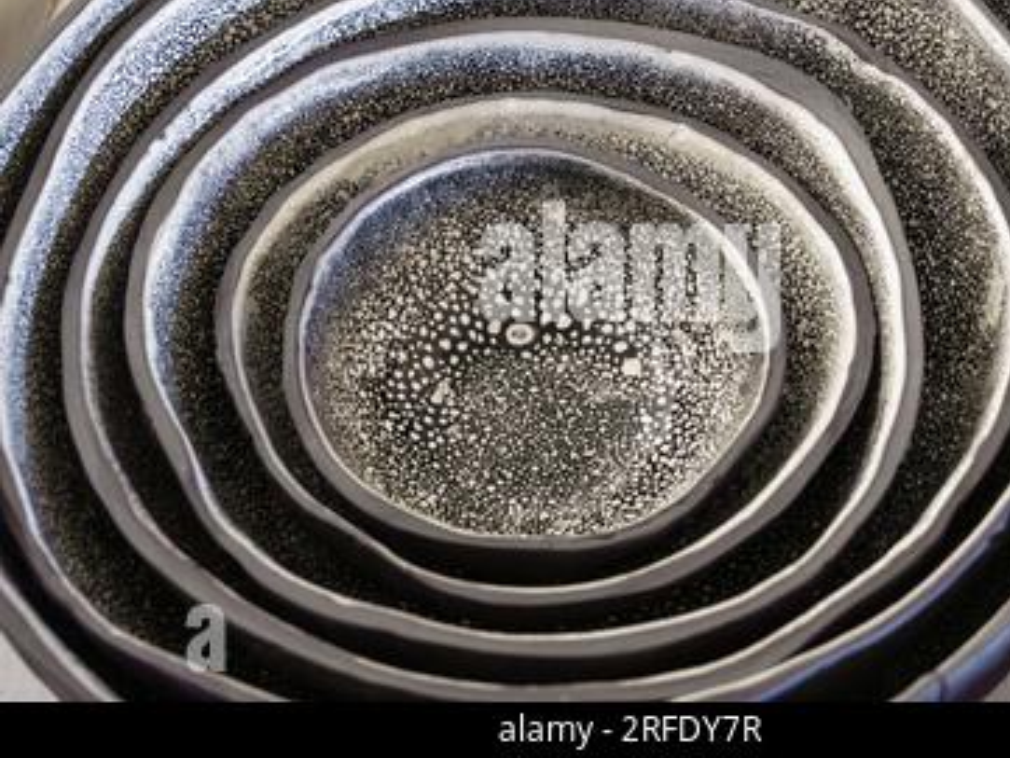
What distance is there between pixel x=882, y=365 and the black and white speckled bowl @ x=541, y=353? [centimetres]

11.2 centimetres

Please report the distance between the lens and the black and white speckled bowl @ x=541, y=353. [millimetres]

759 millimetres

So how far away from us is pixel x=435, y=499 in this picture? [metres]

0.733 metres

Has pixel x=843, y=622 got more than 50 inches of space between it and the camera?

no

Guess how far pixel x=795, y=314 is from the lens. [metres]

0.718 metres

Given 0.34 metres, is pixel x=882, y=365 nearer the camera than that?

no

